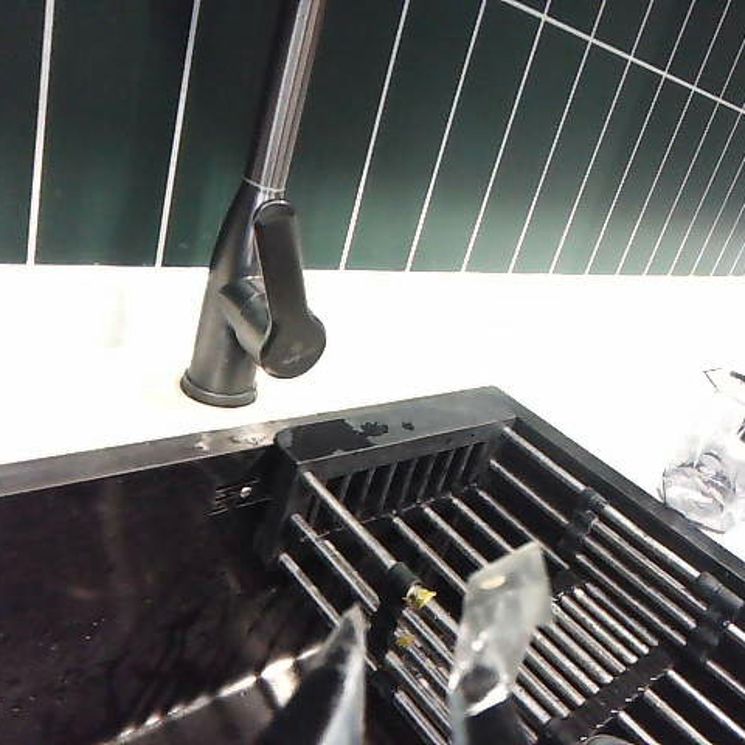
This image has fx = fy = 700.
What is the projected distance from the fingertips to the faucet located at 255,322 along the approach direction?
0.296 m ahead.

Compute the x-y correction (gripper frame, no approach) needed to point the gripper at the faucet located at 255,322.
In the gripper's own frame, pointing the fingers straight at the faucet located at 255,322 calls for a shift of 0.119 m to the left and 0.087 m down.

